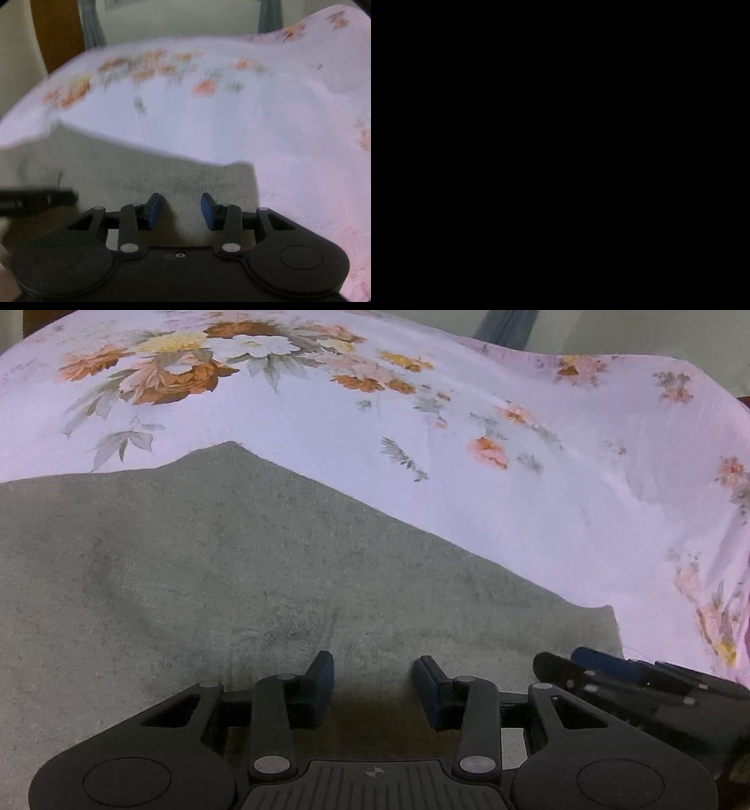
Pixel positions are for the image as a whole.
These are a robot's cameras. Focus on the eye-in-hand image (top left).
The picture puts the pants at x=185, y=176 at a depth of 161 mm.
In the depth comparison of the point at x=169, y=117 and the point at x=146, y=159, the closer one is the point at x=146, y=159.
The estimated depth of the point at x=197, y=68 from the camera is 408 mm.
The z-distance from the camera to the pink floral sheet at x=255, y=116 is 253 mm.
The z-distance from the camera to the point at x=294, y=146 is 204 mm.
